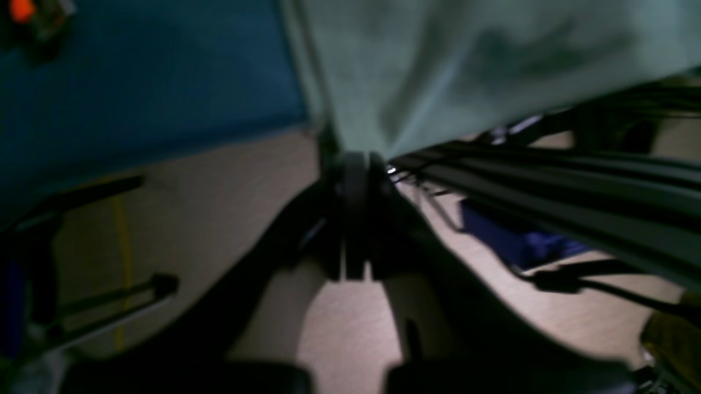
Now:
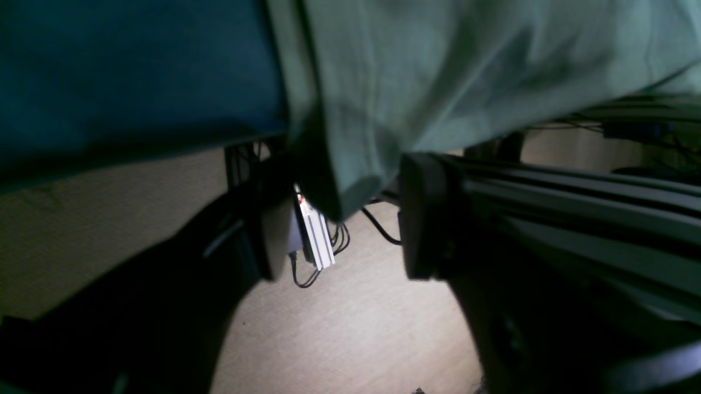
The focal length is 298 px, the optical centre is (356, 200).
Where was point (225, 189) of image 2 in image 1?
[317, 177]
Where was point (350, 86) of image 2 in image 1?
[348, 86]
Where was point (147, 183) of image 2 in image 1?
[260, 175]
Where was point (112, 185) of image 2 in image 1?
[236, 176]
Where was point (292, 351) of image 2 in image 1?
[373, 335]
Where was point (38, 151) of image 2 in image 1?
[185, 130]
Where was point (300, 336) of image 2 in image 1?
[381, 322]
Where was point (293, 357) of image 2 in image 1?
[373, 341]
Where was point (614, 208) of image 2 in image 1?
[647, 187]
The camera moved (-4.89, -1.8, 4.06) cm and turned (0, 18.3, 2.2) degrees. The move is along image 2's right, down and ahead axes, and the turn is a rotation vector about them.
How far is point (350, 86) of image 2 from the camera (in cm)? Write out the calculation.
Same point in image 1: (348, 86)
Lens distortion: small
With the camera's turn undone = (348, 86) rotated by (0, -18.3, -2.2) degrees = (244, 81)
Shift in x = 244 − 350 = -106 px
Pixels from centre = 244 − 356 = -112 px
Depth = (focal length × move right − pixels from centre × move ahead) ÷ shift = (298 × (-4.89) − (-112) × 4.06) ÷ (-106) = (-1457.22 − (-454.72)) ÷ (-106) = -1002.5 ÷ (-106) = 9.5 cm
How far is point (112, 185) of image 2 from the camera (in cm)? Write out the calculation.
Same point in image 1: (236, 176)
Lens distortion: small
With the camera's turn undone = (236, 176) rotated by (0, -18.3, -2.2) degrees = (103, 179)
Shift in x = 103 − 112 = -9 px, too small to triangulate
Depth by eye ≈ 67.0 cm
